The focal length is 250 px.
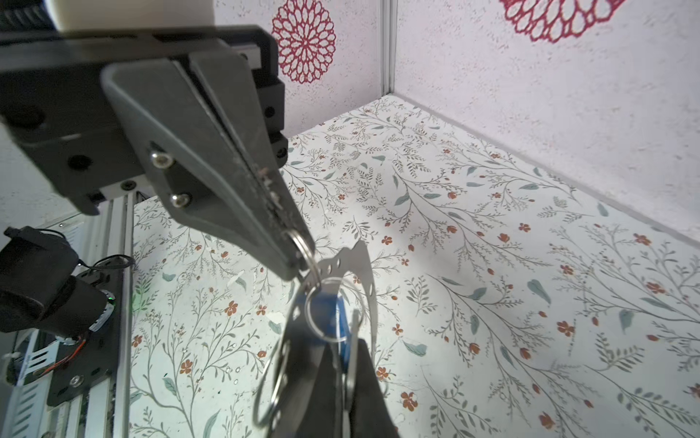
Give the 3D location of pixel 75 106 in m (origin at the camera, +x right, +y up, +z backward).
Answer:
(-0.087, 0.032, -0.078)

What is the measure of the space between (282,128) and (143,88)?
7.9 centimetres

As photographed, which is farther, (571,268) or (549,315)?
(571,268)

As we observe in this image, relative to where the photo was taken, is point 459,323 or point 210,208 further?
point 459,323

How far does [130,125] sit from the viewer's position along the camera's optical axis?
0.081 m

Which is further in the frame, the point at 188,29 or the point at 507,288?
the point at 507,288

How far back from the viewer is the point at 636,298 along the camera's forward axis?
0.299m

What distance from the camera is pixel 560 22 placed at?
389 millimetres

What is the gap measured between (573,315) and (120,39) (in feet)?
1.454

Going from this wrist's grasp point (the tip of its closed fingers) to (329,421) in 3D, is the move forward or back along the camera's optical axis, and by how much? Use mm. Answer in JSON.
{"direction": "back", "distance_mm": 36}

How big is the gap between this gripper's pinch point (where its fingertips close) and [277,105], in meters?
0.122

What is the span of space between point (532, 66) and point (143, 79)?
0.582 m

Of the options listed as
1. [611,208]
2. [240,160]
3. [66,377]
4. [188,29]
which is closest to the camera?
[240,160]

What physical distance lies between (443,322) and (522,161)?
357 mm

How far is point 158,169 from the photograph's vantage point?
9.2 cm

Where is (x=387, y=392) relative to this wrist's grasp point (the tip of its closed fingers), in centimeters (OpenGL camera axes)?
(4.4, -13.3, -17.2)

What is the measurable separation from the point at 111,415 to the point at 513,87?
0.784m

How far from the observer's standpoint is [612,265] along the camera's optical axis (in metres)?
0.328

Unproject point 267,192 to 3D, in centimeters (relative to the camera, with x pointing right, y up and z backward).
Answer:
(-2.6, 0.6, -8.1)

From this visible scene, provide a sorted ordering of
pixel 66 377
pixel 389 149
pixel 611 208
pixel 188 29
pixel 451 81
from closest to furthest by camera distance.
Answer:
pixel 188 29
pixel 66 377
pixel 611 208
pixel 389 149
pixel 451 81

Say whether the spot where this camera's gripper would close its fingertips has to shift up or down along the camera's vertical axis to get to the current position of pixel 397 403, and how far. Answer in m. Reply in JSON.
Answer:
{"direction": "down", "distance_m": 0.139}

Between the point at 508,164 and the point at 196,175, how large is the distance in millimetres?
543

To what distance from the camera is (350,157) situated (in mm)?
552

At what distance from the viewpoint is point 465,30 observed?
517 millimetres

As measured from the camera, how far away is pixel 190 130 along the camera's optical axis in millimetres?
77

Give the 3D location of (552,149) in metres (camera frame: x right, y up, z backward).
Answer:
(0.394, 0.115, -0.472)

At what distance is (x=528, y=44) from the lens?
0.436m
